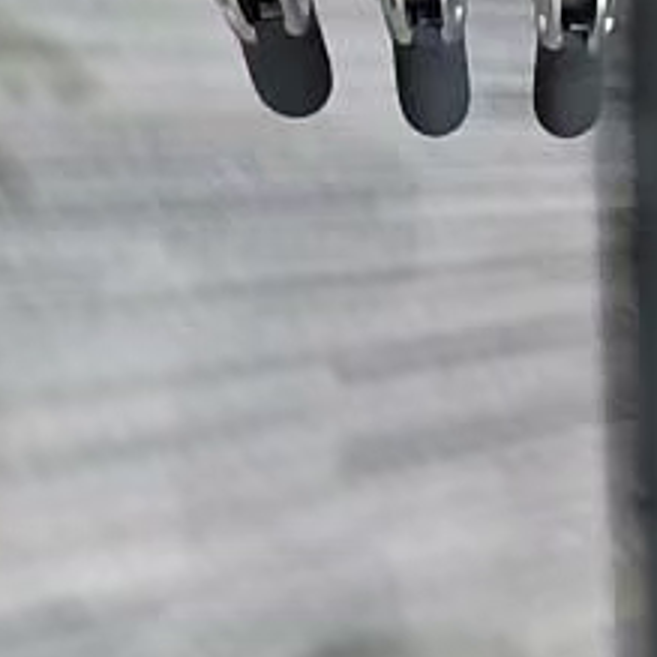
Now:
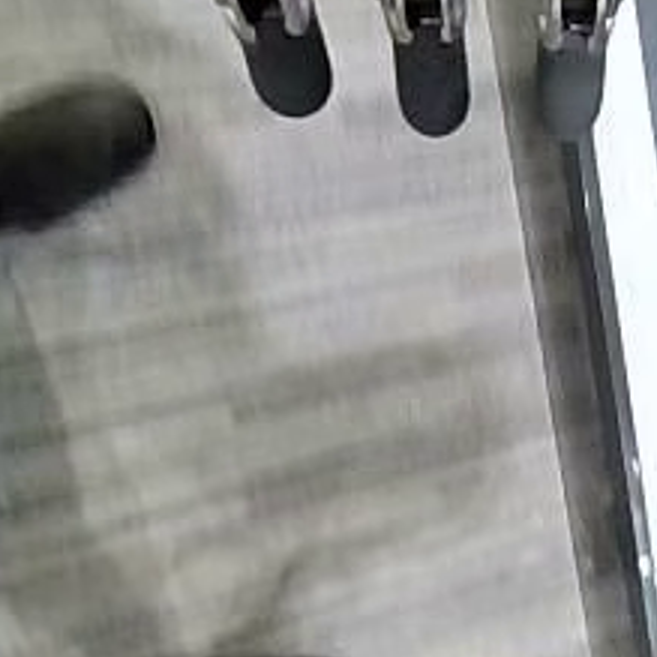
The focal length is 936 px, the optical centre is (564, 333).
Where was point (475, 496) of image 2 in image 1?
[524, 475]
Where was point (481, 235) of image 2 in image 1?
[556, 229]
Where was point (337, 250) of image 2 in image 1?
[431, 228]
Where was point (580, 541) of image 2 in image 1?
[608, 527]
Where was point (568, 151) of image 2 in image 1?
[638, 160]
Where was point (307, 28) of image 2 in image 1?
on the gripper
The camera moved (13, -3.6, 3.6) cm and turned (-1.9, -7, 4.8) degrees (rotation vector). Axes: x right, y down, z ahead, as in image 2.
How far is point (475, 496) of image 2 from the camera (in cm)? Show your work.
In image 1: (524, 475)
Lens distortion: small
Without the rotation = (524, 475) rotated by (1.9, 7, -4.8) degrees = (649, 442)
Disparity in x = 649 − 475 = 174 px
Pixels from centre = 649 − 564 = 85 px
Depth = (focal length × move right − pixels from centre × move ahead) ÷ disparity = (936 × 13 − 85 × 3.6) ÷ 174 = (12168 − 306) ÷ 174 = 11862 ÷ 174 = 68.2 cm
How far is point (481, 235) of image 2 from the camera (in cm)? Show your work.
In image 1: (556, 229)
Lens distortion: small
Without the rotation = (556, 229) rotated by (1.9, 7, -4.8) degrees = (661, 193)
Disparity in x = 661 − 481 = 180 px
Pixels from centre = 661 − 564 = 97 px
Depth = (focal length × move right − pixels from centre × move ahead) ÷ disparity = (936 × 13 − 97 × 3.6) ÷ 180 = (12168 − 349.2) ÷ 180 = 11818.8 ÷ 180 = 65.7 cm
